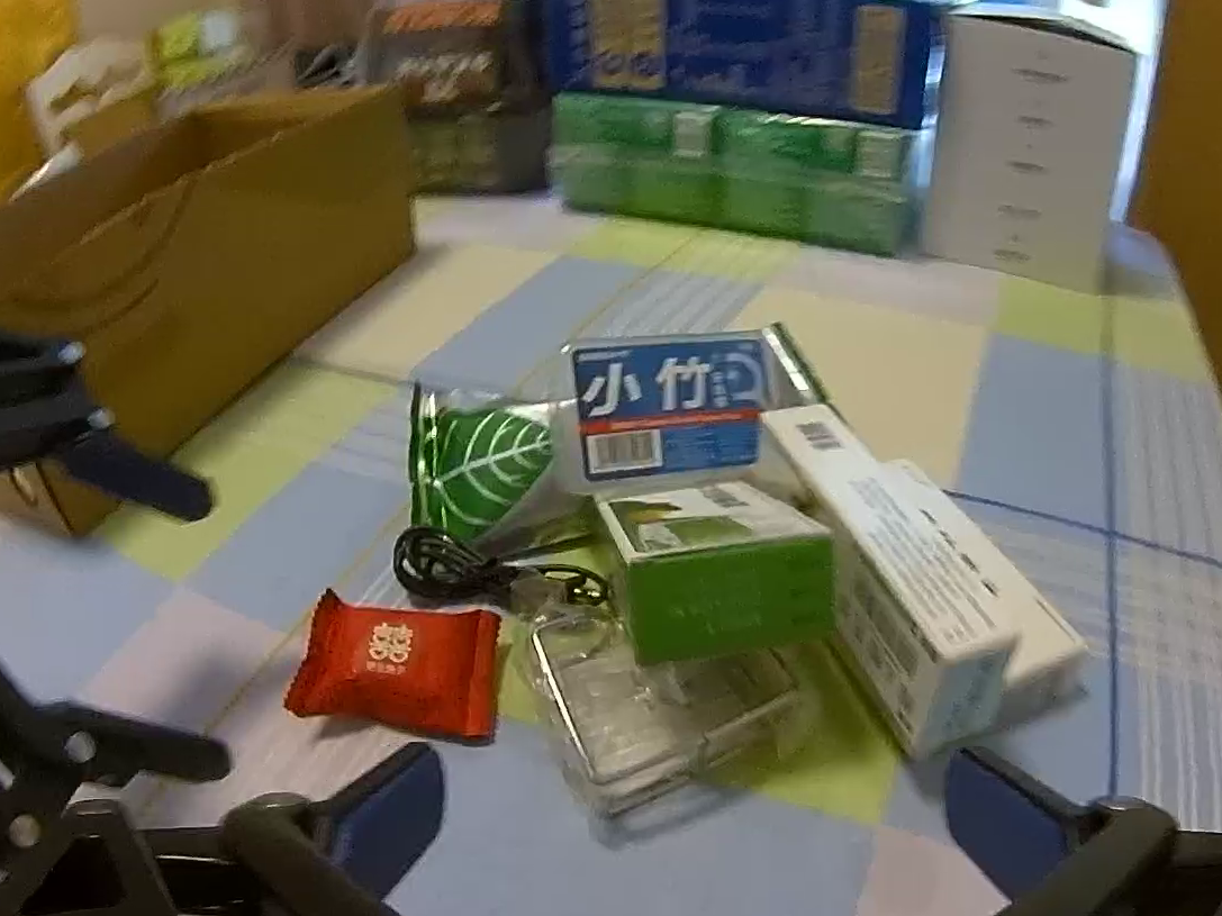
> Compared with the spot now at the image centre, does the red packet at pixel [405, 670] slip out of the picture later or earlier when the camera turns left?
later
> Sorting the image centre and the red packet at pixel [405, 670] by x descending, which comes first, the centre or the object?
the centre
